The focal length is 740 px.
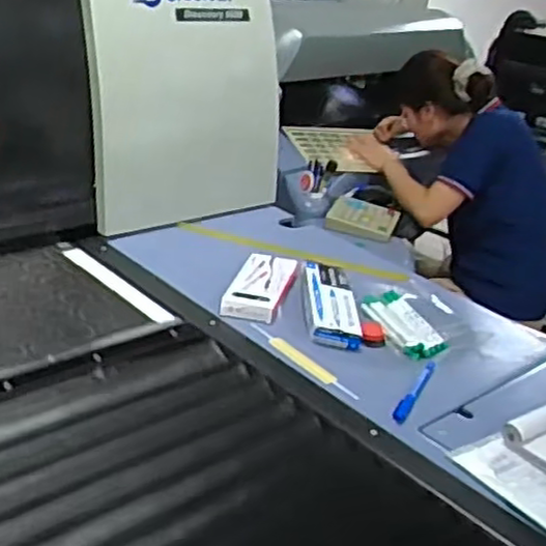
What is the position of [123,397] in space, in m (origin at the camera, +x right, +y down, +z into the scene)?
(-0.164, 0.137, 0.814)

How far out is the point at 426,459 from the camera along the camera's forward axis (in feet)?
2.499

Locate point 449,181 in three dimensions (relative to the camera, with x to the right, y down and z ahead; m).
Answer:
(0.459, -0.237, 1.956)

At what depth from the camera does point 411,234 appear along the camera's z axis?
184.8 cm

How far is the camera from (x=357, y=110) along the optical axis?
2428 millimetres

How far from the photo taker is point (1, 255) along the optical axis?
1094 millimetres

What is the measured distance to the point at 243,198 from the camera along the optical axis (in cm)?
138.1

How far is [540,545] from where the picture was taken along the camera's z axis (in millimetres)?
656

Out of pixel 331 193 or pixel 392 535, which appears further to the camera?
pixel 331 193

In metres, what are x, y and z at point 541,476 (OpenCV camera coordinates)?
(0.261, 0.198, 0.725)

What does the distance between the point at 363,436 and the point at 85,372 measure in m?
0.333

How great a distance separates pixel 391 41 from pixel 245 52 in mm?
1234

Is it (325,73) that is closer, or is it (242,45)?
(242,45)

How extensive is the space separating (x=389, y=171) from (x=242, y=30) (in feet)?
3.113

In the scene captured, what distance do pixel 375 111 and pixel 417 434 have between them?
1.646 meters

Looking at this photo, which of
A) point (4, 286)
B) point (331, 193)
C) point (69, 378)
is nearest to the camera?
point (69, 378)

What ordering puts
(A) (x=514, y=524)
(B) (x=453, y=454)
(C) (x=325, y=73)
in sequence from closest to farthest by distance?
(A) (x=514, y=524) → (B) (x=453, y=454) → (C) (x=325, y=73)

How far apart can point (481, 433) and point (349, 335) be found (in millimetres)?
253

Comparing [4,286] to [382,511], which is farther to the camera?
[4,286]

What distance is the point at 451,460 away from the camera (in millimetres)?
758

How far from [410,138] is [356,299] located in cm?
121.5

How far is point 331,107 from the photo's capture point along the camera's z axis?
254.7 cm

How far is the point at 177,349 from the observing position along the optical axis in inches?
35.17
